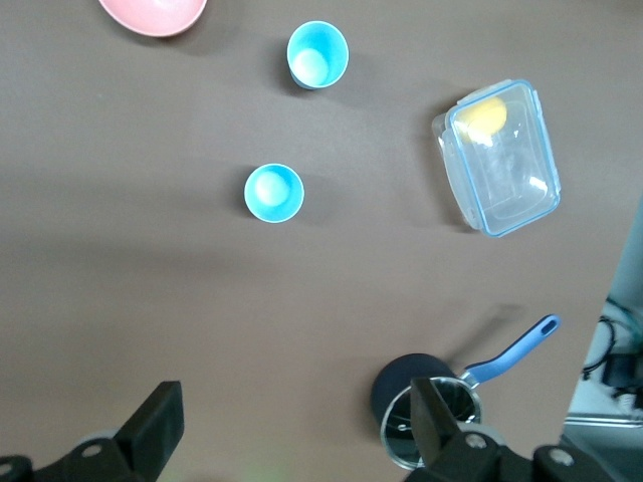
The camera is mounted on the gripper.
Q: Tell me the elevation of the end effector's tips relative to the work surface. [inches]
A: 17.5 in
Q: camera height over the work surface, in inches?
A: 23.3 in
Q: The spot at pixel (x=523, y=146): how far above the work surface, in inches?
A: 2.0 in
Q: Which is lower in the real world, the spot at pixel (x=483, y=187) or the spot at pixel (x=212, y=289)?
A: The spot at pixel (x=212, y=289)
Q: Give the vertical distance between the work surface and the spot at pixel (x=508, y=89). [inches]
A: 2.3 in
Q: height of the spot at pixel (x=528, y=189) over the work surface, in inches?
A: 2.1 in
